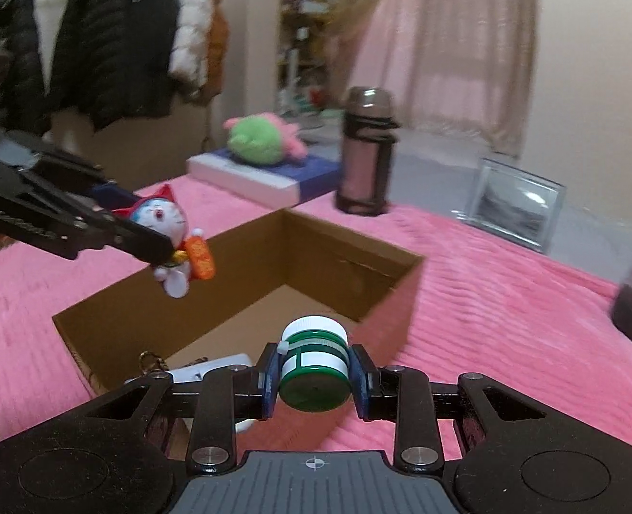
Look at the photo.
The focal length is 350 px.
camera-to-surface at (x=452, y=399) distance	3 in
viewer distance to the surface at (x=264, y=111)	78 in
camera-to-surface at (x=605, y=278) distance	24 in
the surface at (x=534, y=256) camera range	26 in
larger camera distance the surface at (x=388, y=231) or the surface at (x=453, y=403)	The surface at (x=388, y=231)
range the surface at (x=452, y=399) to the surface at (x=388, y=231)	25 in
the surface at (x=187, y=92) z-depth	48 in
